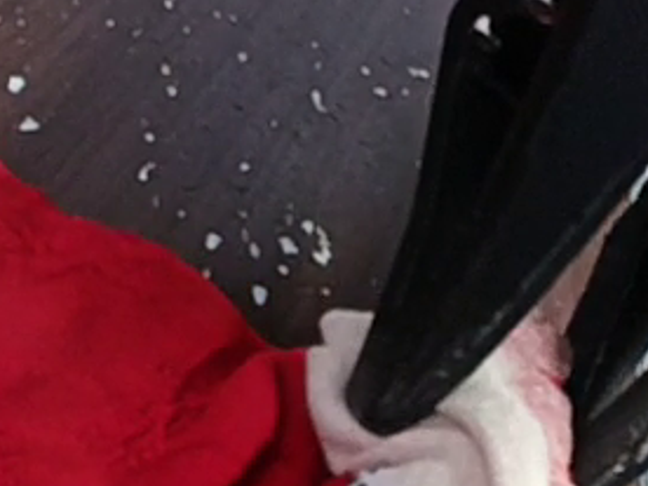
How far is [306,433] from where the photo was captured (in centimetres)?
11.5

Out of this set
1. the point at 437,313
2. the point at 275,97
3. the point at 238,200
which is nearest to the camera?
the point at 437,313

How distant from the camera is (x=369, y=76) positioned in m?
0.207

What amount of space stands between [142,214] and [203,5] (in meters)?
0.067

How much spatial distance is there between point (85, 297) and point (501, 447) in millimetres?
68

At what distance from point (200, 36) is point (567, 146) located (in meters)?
0.113

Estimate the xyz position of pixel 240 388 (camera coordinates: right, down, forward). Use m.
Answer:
(-0.013, 0.021, 0.116)

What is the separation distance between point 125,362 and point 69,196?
0.034 meters

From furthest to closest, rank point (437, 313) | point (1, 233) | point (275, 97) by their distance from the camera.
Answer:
point (275, 97) > point (1, 233) > point (437, 313)

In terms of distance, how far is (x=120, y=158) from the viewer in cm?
14.5

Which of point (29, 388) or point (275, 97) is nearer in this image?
point (29, 388)

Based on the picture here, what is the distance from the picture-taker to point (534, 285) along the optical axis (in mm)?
93

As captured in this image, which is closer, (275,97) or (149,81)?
(149,81)

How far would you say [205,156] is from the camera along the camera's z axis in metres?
0.158

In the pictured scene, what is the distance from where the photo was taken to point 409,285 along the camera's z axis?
108 mm

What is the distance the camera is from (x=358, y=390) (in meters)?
0.107

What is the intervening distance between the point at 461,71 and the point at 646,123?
0.046m

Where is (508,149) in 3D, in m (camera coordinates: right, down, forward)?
(0.022, -0.011, 0.092)

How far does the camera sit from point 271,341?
0.467 ft

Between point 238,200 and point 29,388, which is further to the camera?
point 238,200

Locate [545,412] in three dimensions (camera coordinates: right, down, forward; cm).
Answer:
(2.9, 2.3, 10.0)

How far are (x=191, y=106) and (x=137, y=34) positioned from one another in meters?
0.022

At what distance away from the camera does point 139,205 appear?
142 mm
